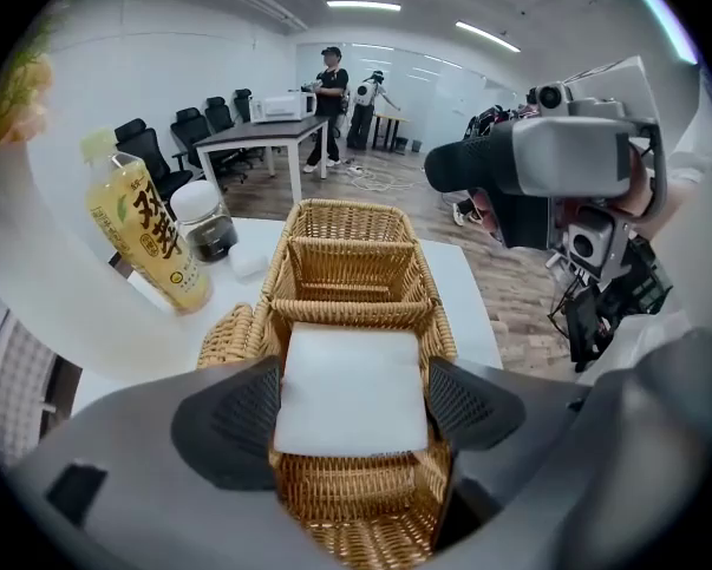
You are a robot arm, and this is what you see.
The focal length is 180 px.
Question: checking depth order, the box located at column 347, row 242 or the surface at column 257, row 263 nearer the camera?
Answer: box located at column 347, row 242

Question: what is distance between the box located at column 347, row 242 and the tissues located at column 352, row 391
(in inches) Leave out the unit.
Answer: 4.6

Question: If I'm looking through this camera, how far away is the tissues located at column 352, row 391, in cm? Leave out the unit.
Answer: 10.5

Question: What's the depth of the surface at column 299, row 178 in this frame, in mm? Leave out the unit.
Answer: 1063

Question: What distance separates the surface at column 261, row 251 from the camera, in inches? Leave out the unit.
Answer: 8.8

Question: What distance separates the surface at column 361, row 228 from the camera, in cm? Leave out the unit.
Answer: 21.4

